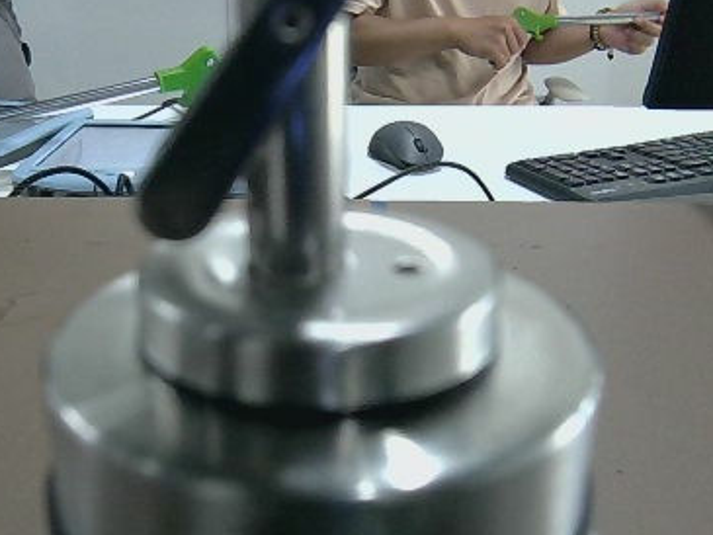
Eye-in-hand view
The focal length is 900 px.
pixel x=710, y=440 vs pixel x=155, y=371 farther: pixel x=710, y=440
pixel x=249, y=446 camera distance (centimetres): 13.1
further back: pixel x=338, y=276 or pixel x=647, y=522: pixel x=647, y=522
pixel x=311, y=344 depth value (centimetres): 12.1
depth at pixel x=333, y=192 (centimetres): 13.0
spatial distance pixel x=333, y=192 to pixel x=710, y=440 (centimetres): 28.8
